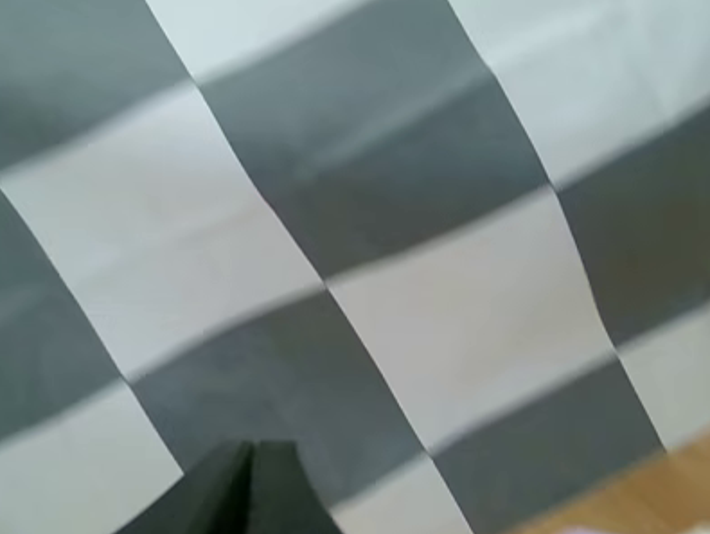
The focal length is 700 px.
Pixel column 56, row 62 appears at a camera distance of 43 cm.
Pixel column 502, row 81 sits 45 cm from the camera.
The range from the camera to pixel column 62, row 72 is 43 cm.
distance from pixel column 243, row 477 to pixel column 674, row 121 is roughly 43 cm
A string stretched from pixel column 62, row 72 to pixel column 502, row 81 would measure 28 cm.
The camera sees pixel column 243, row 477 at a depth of 10 cm.
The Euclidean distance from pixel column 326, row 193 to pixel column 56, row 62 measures 19 cm.
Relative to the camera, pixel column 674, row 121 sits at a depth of 45 cm.
